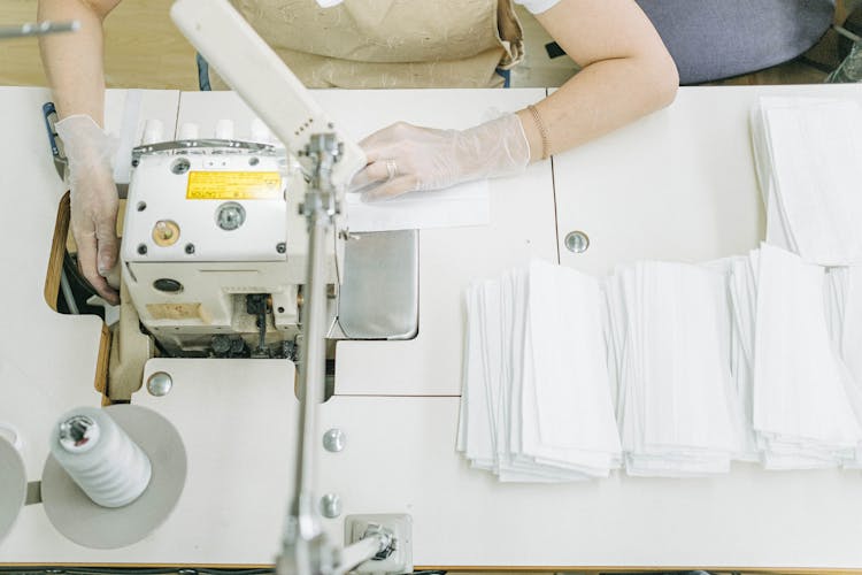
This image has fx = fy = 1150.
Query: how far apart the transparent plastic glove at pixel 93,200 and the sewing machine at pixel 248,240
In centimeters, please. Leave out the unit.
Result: 20.0
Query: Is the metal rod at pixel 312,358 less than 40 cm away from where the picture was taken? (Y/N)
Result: N
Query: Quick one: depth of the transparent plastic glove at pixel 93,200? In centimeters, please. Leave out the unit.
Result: 104.1
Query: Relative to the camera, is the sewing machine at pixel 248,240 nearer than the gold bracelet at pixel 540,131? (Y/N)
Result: Y
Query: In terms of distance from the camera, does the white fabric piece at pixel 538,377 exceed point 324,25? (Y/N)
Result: N
